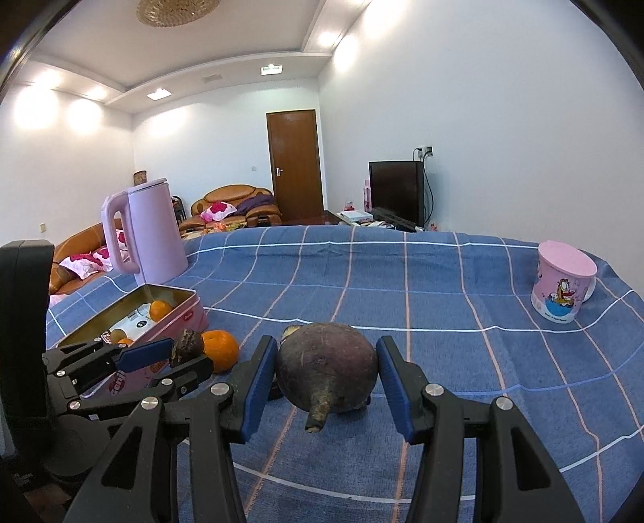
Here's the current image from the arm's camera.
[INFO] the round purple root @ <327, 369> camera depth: 95 millimetres.
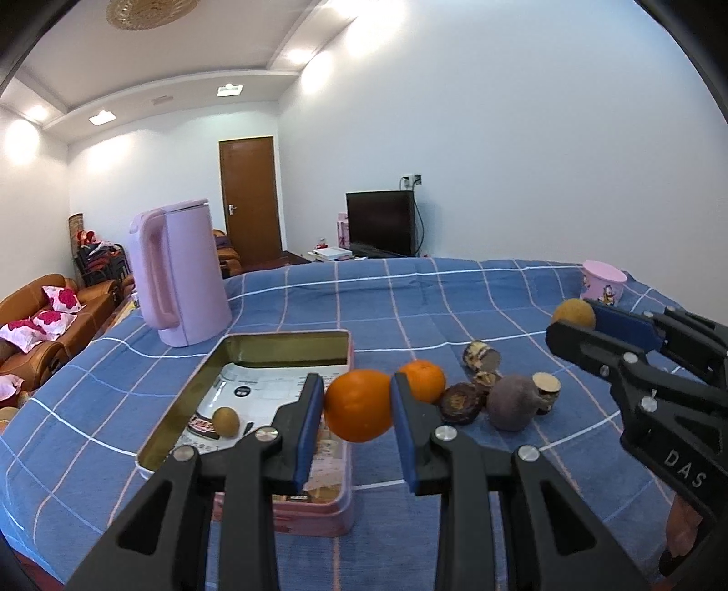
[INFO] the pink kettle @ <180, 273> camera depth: 333 millimetres.
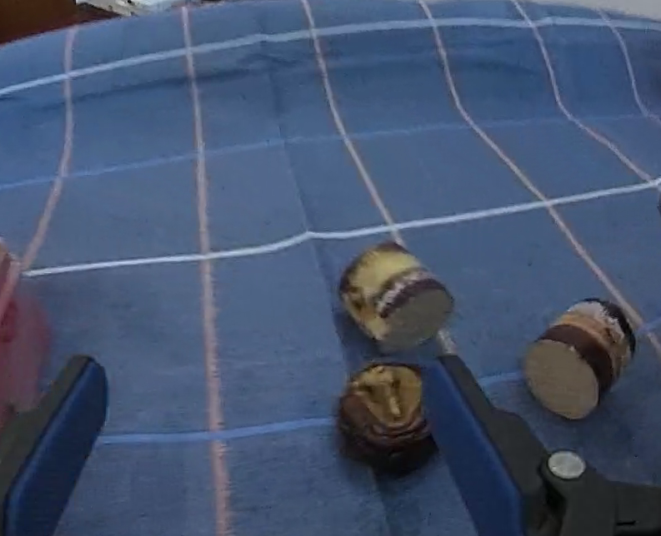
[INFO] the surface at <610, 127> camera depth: 323 millimetres.
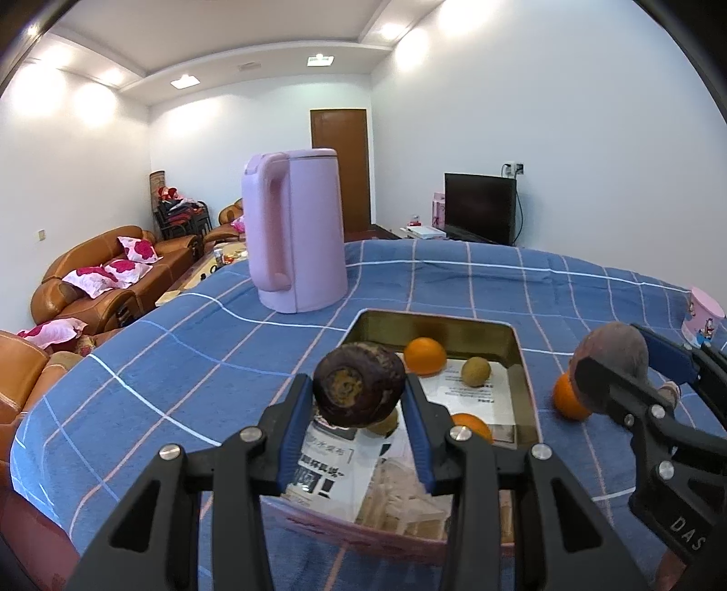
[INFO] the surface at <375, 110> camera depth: 3384 millimetres.
